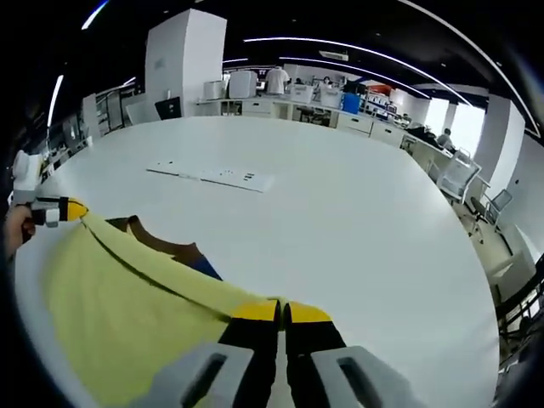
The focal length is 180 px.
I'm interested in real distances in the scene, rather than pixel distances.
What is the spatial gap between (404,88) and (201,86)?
19.365 feet

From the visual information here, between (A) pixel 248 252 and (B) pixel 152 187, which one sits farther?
(B) pixel 152 187

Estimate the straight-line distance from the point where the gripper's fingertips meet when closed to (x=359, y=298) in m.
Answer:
0.067

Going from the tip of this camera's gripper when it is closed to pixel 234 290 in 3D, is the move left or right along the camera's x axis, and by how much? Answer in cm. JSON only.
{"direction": "left", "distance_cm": 4.6}

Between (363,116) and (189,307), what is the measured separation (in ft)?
7.546

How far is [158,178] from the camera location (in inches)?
10.97

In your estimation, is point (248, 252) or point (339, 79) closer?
point (248, 252)

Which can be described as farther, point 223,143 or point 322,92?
point 322,92

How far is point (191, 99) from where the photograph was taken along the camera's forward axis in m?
1.962

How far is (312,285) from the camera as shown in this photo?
154mm

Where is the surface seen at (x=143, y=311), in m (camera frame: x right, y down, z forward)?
(-0.116, 0.079, 0.104)

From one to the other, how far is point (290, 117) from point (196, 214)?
285.5 cm

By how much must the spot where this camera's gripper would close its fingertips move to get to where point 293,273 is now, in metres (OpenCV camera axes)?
(0.001, -0.004, 0.035)

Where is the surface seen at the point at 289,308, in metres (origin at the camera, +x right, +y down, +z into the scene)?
(0.005, 0.054, 0.097)

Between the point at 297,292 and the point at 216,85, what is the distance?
255.4 cm

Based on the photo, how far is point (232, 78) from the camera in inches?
64.73

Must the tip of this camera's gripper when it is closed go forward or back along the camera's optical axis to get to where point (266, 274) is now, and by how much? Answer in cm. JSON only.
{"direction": "forward", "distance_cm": 3.1}

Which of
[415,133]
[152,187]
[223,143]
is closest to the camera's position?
[152,187]

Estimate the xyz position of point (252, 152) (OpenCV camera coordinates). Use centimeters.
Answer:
(-6.4, -14.8, 38.2)

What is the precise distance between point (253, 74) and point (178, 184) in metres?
2.259

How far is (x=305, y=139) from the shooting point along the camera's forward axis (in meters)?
0.492

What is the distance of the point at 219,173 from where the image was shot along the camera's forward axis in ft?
0.966

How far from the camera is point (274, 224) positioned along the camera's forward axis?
0.691 feet

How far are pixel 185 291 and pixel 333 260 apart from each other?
14.4cm

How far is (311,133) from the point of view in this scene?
1.849ft

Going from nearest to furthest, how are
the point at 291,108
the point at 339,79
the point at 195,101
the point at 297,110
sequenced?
1. the point at 195,101
2. the point at 291,108
3. the point at 297,110
4. the point at 339,79

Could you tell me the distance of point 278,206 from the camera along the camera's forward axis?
0.237 m
